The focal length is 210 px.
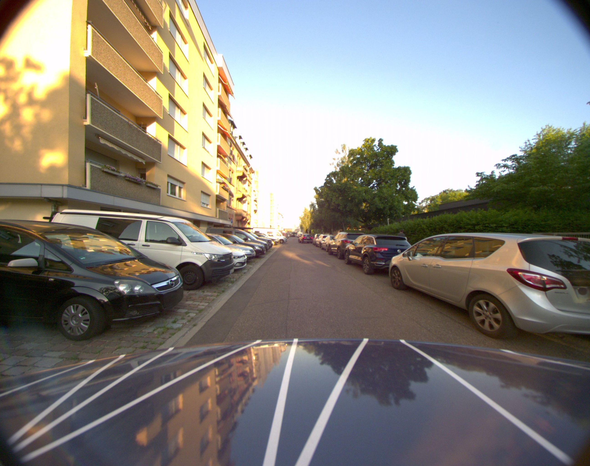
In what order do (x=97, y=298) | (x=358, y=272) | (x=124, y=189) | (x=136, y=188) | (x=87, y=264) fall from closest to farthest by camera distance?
1. (x=97, y=298)
2. (x=87, y=264)
3. (x=358, y=272)
4. (x=124, y=189)
5. (x=136, y=188)

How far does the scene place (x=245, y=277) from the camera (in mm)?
8172

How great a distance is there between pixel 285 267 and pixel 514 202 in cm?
1189

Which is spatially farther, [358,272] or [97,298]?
[358,272]

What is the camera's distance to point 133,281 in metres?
3.46

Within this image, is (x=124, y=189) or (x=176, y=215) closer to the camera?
(x=124, y=189)

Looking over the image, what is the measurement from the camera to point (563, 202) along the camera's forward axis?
10.7m

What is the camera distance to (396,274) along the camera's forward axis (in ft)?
18.7

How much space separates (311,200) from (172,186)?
5365 centimetres

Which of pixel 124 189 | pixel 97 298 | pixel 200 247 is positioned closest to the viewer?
pixel 97 298

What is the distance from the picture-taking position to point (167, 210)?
12953mm

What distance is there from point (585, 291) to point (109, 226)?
34.1 feet

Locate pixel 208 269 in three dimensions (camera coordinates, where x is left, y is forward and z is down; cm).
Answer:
(232, 551, 91)

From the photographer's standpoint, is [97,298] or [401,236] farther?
[401,236]

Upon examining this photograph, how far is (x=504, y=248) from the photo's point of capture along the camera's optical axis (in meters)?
3.14

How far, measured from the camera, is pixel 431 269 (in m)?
4.31

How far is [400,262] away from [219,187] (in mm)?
21477

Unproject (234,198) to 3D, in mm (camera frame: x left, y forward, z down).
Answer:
(9021, 30157, -5383)

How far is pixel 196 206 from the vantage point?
1829 centimetres

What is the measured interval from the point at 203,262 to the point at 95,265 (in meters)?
2.21

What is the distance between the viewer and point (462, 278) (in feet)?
11.5

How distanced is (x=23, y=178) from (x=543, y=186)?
874 inches

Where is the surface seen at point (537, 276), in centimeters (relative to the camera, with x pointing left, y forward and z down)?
(-305, 261, 52)
